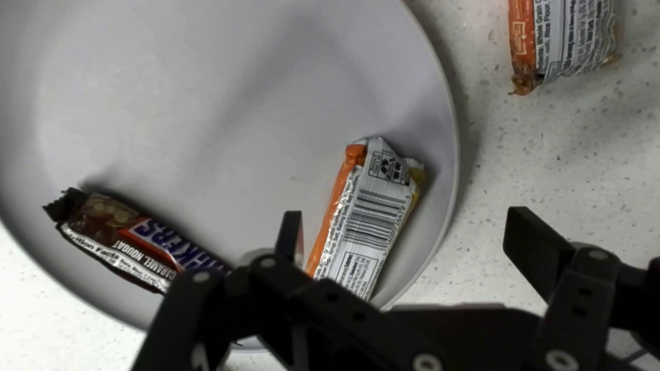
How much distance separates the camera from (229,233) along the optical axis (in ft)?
0.774

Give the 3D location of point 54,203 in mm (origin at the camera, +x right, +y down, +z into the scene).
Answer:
(-147, 12, 199)

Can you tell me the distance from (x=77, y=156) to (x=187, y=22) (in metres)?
0.104

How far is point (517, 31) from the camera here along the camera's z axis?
16.4cm

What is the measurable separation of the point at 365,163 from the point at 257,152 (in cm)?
6.3

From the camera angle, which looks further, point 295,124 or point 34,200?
point 34,200

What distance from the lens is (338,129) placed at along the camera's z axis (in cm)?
20.3

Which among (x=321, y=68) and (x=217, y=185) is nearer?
(x=321, y=68)

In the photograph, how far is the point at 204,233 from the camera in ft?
0.777

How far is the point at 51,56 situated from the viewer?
190 millimetres

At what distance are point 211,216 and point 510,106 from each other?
181 millimetres

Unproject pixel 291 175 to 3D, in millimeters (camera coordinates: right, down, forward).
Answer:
(-24, -3, 216)

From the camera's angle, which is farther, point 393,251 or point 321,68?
point 393,251

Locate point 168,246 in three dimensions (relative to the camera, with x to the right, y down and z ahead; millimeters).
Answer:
(-98, 39, 225)

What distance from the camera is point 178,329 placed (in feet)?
0.281

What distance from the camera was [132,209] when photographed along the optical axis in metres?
0.229

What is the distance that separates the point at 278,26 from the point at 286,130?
0.052m

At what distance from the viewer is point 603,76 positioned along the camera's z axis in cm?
18.8

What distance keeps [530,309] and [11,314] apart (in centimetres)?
37.7

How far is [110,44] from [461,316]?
199 mm

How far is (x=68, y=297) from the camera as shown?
0.890ft

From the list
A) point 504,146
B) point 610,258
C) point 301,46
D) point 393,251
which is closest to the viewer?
point 610,258

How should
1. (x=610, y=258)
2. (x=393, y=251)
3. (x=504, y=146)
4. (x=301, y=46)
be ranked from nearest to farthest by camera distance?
(x=610, y=258), (x=301, y=46), (x=504, y=146), (x=393, y=251)
